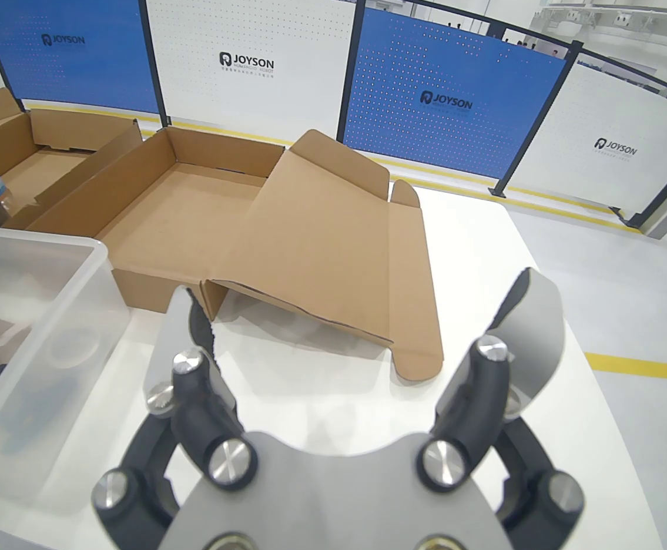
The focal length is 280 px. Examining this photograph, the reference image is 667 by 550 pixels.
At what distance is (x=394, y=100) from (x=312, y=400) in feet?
7.841

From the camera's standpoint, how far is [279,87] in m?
2.133

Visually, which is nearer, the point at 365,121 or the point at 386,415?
the point at 386,415

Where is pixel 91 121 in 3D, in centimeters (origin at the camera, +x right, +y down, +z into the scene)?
(-42.5, -27.0, 47.4)

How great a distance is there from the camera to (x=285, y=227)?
352mm

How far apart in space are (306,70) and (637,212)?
3.233 m

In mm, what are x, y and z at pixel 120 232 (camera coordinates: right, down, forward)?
(-293, -58, 384)

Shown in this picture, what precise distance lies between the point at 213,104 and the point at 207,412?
2.803 meters

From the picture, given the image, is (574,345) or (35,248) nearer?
(35,248)

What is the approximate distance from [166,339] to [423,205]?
527mm

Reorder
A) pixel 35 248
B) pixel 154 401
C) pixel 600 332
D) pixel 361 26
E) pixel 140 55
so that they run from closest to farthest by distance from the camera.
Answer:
1. pixel 154 401
2. pixel 35 248
3. pixel 600 332
4. pixel 361 26
5. pixel 140 55

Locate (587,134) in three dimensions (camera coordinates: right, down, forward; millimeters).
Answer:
(2000, -1109, 2030)

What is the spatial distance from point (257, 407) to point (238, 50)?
253.5 cm

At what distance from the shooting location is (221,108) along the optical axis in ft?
7.537

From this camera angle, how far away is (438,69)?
191.9 centimetres

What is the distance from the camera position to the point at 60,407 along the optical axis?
225mm

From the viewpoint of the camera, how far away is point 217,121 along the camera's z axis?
7.830ft

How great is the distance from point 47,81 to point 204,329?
143.24 inches

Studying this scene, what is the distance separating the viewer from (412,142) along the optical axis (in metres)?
2.315

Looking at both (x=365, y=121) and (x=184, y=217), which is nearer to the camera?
(x=184, y=217)

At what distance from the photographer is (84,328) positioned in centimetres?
23.7

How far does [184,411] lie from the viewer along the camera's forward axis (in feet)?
0.230

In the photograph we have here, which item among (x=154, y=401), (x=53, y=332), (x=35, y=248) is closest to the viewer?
(x=154, y=401)
